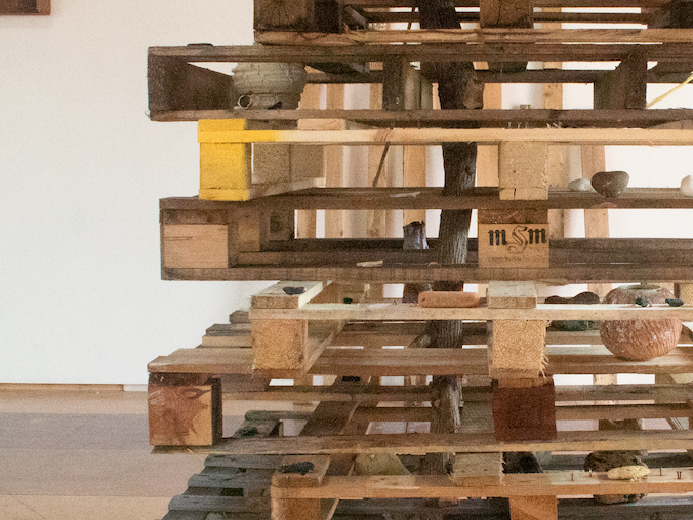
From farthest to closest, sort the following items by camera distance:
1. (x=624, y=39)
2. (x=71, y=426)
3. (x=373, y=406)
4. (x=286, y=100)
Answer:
1. (x=71, y=426)
2. (x=373, y=406)
3. (x=286, y=100)
4. (x=624, y=39)

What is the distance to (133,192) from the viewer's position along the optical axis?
6527mm

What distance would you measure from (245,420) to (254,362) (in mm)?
1358

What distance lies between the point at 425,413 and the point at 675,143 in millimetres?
1465

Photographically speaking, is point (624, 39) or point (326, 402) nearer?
point (624, 39)

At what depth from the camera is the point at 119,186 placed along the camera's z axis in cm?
654

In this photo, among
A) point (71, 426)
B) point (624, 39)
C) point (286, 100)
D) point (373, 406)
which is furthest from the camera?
point (71, 426)

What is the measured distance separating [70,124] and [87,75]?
0.29 metres

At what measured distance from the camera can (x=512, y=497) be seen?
262cm

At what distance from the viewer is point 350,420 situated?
3.38m

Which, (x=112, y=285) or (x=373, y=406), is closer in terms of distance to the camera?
(x=373, y=406)

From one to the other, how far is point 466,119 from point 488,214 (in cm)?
23

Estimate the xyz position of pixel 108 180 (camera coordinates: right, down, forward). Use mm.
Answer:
(-1318, -451, 6543)

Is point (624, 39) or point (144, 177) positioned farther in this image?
point (144, 177)

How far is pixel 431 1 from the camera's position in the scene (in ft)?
11.0

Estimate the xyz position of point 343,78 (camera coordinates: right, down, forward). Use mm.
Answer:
(-3, -612, 3785)

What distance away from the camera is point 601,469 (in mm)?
2952

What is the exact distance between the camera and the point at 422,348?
9.97 feet

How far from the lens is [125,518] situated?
436 centimetres

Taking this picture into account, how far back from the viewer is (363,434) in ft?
9.95

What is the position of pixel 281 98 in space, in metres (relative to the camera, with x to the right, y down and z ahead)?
(-0.17, -0.43, 3.05)

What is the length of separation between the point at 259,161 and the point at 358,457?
91cm

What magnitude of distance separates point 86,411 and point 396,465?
3047 mm
